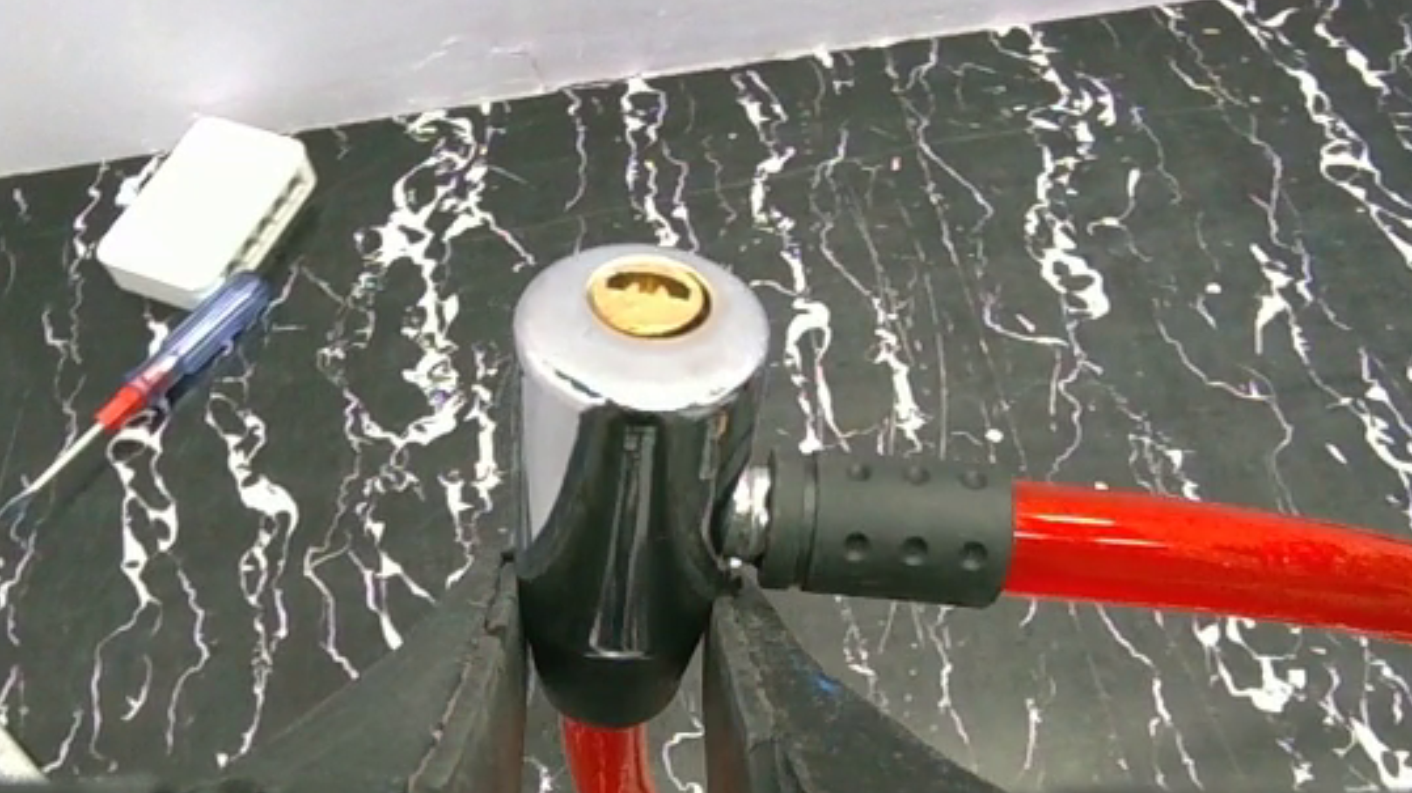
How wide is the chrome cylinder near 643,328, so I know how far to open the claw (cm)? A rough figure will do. 2 centimetres.
